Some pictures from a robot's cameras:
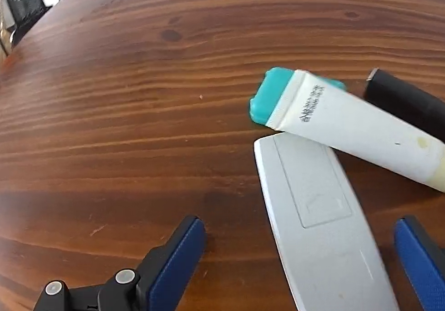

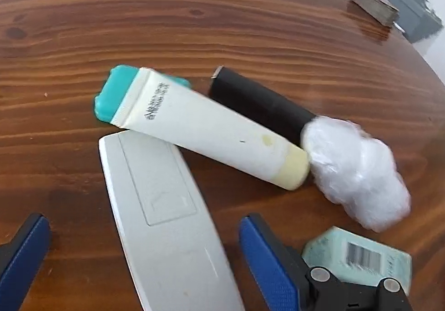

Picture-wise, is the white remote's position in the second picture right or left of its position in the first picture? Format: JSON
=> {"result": "left"}
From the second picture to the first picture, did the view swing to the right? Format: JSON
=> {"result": "no"}
